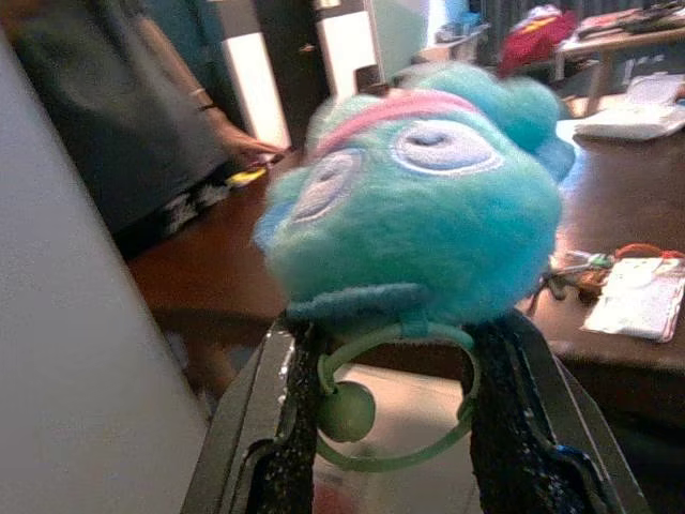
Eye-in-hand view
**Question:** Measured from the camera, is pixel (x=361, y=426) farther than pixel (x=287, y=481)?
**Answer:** yes

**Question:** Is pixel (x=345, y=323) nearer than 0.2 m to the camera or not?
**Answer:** yes

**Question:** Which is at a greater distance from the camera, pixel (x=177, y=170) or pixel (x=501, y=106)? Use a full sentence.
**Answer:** Comparing pixel (x=177, y=170) with pixel (x=501, y=106), the object at greater depth is pixel (x=177, y=170).

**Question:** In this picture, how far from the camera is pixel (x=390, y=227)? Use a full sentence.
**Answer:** The photo places pixel (x=390, y=227) at a depth of 0.078 m.

